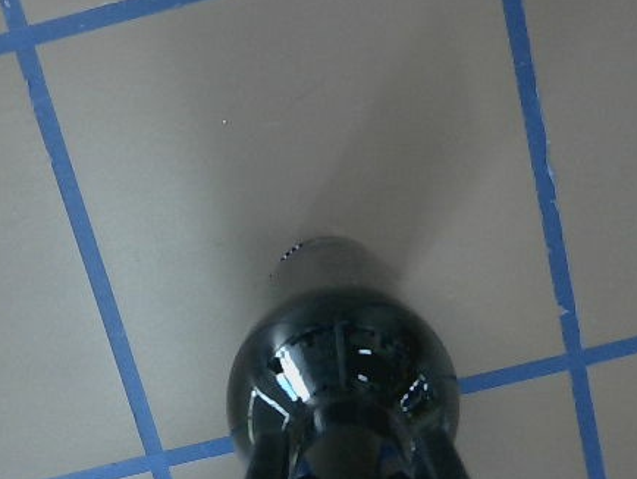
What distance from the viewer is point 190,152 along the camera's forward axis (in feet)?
1.140

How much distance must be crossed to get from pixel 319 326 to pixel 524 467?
235 mm

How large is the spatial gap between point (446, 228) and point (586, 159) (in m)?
0.080

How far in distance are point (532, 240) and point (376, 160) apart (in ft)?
0.308

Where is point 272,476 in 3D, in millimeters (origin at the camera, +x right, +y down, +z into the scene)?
(-9, 47, 136)

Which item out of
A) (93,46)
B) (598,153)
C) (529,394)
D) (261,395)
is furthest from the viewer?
(529,394)

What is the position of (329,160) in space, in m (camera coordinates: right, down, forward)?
(0.006, -0.041, 0.351)

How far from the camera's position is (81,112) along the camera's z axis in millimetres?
341

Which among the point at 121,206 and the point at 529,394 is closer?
the point at 121,206

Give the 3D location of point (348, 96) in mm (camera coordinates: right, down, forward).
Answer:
(15, -73, 344)

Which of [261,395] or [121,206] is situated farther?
[121,206]

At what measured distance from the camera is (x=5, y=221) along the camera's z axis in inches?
13.85

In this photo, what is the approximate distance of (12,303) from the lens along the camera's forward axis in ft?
1.187

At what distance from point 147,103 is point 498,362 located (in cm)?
23.4

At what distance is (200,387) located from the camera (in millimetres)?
376

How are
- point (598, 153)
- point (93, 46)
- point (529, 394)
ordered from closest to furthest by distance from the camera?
point (93, 46)
point (598, 153)
point (529, 394)

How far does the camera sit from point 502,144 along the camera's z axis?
13.88 inches

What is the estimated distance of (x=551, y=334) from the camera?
1.236 ft

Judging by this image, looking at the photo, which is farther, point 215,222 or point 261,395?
point 215,222

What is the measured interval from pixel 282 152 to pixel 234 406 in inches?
6.23

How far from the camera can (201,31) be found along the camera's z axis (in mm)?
334

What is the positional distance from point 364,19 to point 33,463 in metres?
0.304

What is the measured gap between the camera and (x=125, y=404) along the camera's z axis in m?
0.377
